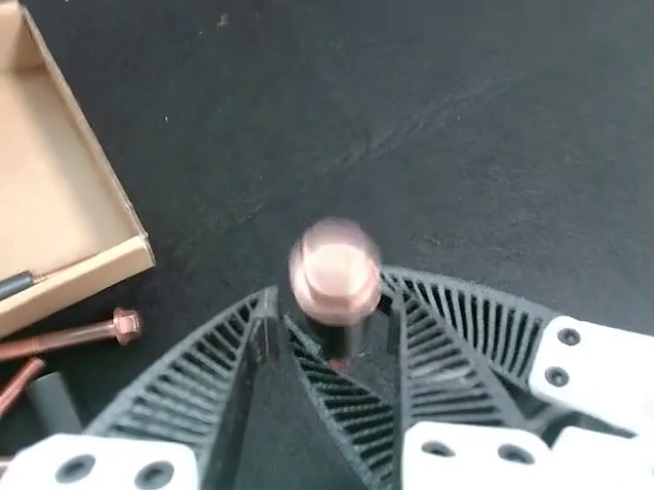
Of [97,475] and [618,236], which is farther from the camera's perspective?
[618,236]

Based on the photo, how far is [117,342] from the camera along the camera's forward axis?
0.743ft

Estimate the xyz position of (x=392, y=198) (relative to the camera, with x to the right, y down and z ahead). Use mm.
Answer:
(39, -27, 271)

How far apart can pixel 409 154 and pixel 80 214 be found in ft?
0.605

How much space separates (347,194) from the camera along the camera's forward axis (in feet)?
0.878

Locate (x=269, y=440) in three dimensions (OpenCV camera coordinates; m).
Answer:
(-0.028, 0.095, 0.226)

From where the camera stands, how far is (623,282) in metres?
0.279

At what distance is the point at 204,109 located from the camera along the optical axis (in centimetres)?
26.9

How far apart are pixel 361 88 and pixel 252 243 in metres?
0.121

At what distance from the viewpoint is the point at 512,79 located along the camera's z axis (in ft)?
1.009

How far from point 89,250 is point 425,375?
7.81 inches

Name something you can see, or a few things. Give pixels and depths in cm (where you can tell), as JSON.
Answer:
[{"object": "box", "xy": [61, 220], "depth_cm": 23.4}, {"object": "grey sleeve", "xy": [50, 400], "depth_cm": 21.3}, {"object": "copper bolt", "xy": [335, 271]}]

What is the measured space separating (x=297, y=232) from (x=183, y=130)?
8.7 cm

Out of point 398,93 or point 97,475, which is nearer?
point 97,475

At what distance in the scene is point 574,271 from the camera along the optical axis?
0.276 meters

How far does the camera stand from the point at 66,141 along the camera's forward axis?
0.248 metres

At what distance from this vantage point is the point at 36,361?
21.5 cm

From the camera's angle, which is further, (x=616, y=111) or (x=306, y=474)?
(x=616, y=111)
